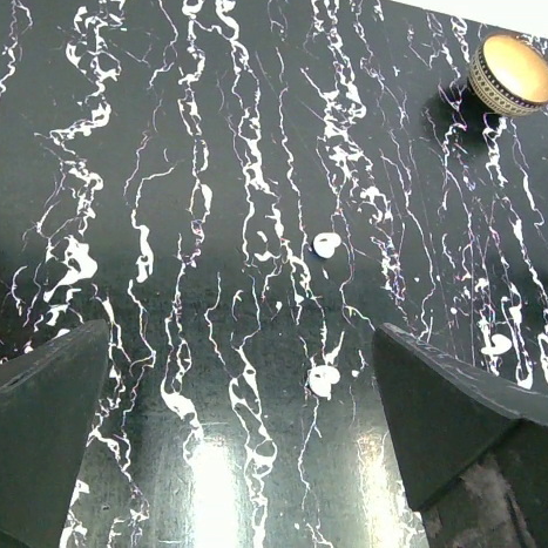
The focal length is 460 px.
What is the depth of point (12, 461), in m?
0.09
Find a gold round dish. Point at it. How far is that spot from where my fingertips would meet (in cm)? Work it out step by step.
Where the fingertips would meet: pixel (238, 330), depth ≈ 14.9 cm
Gold round dish: pixel (513, 78), depth ≈ 56.4 cm
Ahead = object depth − fingertip depth = 56.4 − 14.9 = 41.5 cm
Right of the fingertips ≈ 33.7 cm
Down from the fingertips ≈ -25.9 cm
Distance = √(ahead² + right² + down²) = √(41.5² + 33.7² + (-25.9)²) = 59.4 cm
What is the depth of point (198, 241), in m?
0.41
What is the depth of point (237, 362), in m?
0.38
